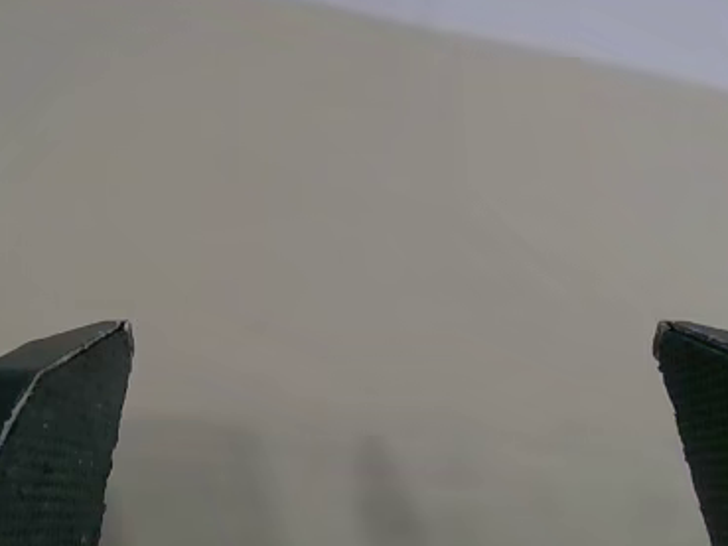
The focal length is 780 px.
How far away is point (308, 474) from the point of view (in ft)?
0.747

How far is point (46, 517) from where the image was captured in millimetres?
73

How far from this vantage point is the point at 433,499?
229 millimetres

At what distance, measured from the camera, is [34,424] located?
0.071m

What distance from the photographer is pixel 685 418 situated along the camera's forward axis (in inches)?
3.94

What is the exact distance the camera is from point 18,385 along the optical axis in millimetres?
72

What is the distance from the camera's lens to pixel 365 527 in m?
0.217

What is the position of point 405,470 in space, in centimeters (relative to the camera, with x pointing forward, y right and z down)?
(23.7, 1.3, 6.0)

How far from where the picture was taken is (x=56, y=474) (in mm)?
76

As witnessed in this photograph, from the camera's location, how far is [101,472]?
9.1 cm
